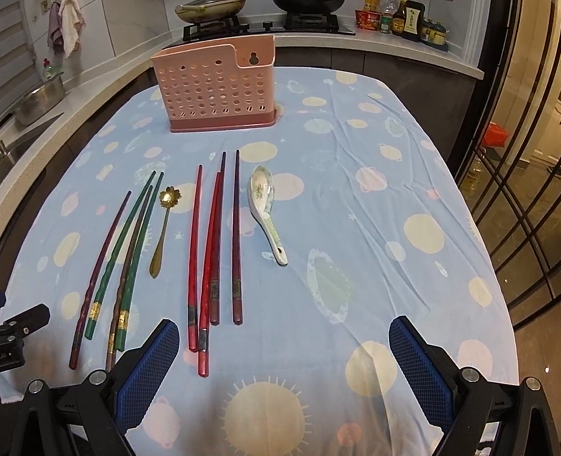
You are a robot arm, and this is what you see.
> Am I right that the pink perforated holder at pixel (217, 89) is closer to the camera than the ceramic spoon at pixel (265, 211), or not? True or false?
false
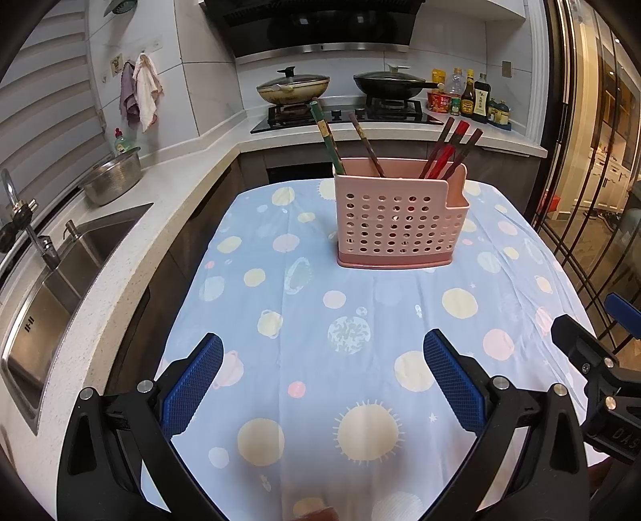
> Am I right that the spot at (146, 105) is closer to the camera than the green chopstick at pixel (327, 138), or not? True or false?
false
